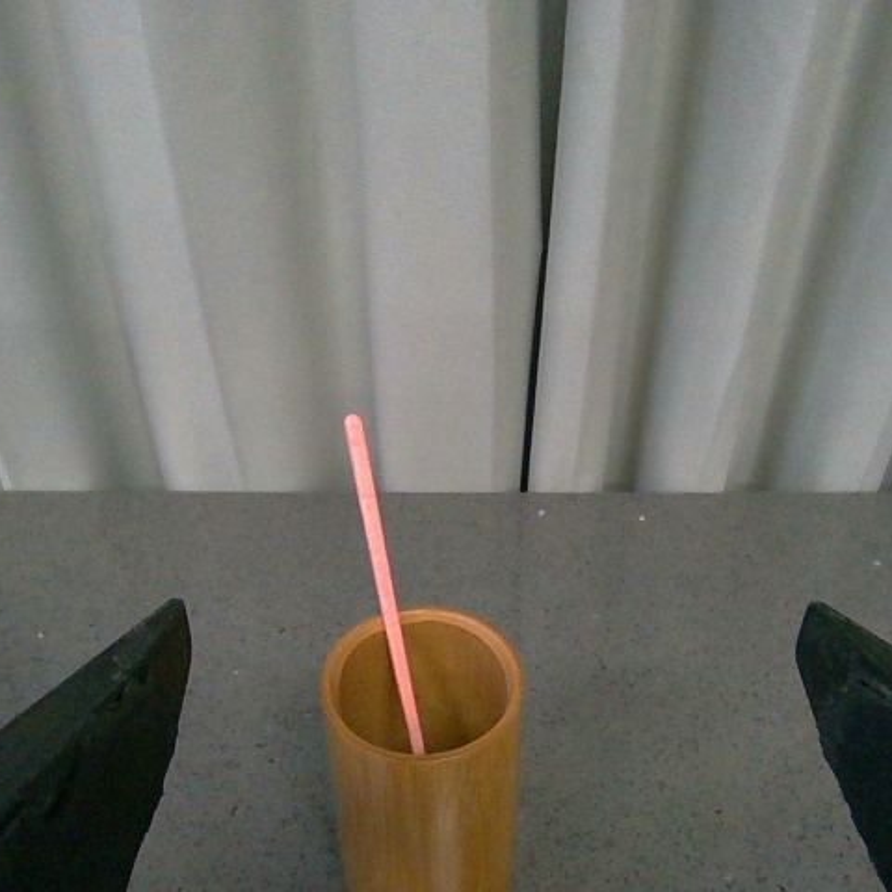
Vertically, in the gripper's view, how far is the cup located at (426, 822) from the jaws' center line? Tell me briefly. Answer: 7.2 inches down.
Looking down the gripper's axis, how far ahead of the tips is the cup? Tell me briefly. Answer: That'd be 3.6 inches.
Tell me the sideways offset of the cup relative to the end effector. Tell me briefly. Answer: Estimate: 0.2 inches to the left.
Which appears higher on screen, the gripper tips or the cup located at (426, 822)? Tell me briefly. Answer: In the picture, the gripper tips appear higher than the cup located at (426, 822).
